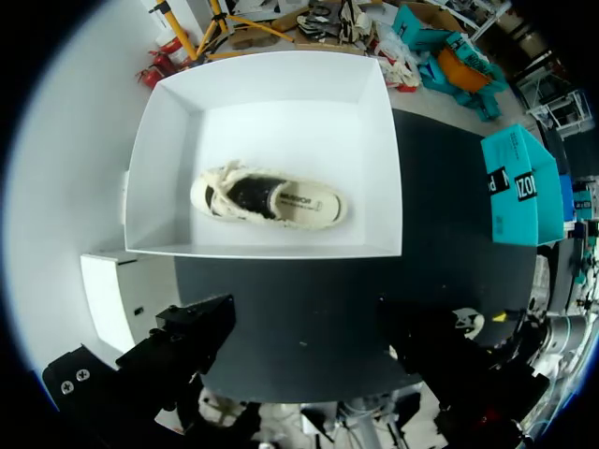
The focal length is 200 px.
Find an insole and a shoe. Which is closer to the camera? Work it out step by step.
Insole: pixel (309, 205), depth ~ 31.2 cm
Shoe: pixel (229, 192), depth ~ 27.9 cm
Compare the depths: 27.9 < 31.2
Answer: shoe
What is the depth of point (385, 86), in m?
0.208
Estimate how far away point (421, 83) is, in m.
1.080
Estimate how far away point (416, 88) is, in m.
1.041
